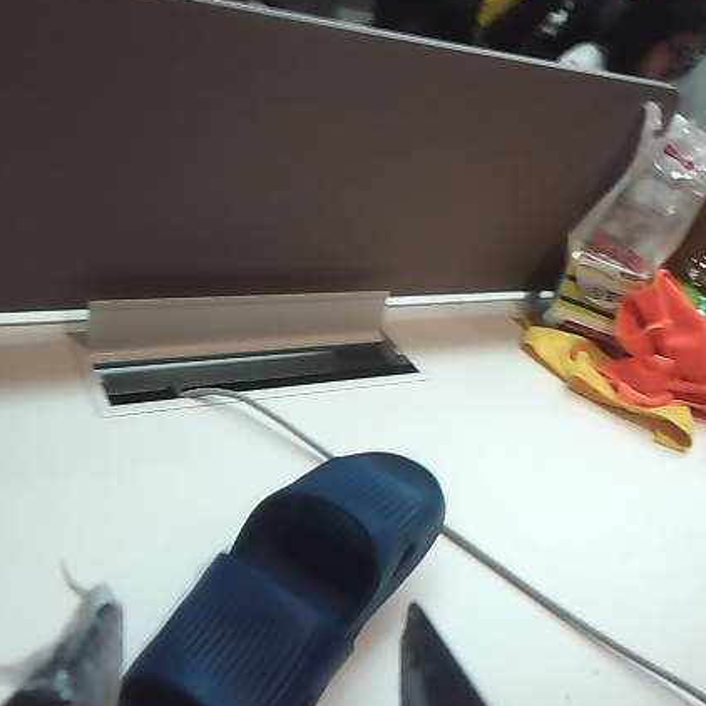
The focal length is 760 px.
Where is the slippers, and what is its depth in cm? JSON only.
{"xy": [285, 591], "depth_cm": 49.3}
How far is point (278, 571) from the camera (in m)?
0.518
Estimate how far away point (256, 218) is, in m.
0.810
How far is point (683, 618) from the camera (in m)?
0.681
